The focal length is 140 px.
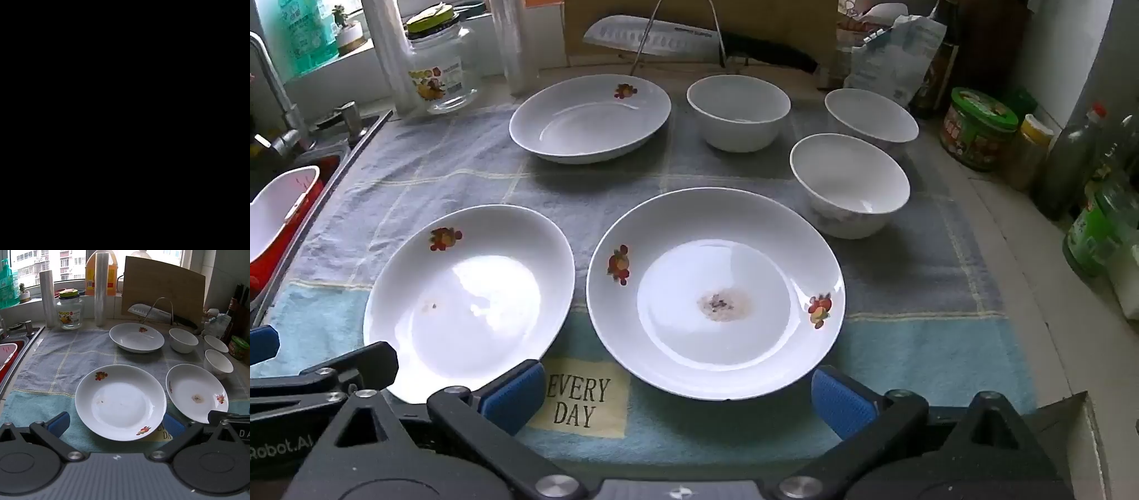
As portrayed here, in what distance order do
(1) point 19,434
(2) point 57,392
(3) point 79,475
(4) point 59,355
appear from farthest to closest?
(4) point 59,355
(2) point 57,392
(1) point 19,434
(3) point 79,475

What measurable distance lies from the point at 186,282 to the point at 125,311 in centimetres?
29.9

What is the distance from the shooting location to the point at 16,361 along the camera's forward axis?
1.147 ft

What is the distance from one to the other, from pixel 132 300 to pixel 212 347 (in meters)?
0.344

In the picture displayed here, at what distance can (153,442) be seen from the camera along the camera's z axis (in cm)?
24.4

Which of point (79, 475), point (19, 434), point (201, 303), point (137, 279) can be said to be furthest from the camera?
point (201, 303)

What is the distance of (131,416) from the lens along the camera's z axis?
0.900ft

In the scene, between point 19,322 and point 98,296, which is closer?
point 98,296

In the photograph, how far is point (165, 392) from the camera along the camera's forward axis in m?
0.338

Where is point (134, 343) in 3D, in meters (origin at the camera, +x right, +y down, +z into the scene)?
(0.032, -0.106, 0.473)

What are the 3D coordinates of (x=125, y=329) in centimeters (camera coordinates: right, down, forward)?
(0.4, -17.0, 51.1)

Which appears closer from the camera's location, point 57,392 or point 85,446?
point 85,446

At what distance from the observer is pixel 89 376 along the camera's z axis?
0.306 metres

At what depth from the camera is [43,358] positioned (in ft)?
1.229

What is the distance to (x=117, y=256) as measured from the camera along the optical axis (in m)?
0.467

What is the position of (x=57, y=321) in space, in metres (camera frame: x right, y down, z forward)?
(-0.289, -0.236, 0.540)

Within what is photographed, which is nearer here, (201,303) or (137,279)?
(137,279)

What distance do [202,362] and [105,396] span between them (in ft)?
1.185

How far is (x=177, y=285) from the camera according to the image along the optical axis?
472 mm

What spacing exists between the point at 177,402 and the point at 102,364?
21.5cm

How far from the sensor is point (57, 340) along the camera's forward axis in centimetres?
45.2

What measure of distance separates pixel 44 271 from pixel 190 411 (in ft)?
2.156

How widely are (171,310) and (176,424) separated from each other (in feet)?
1.703
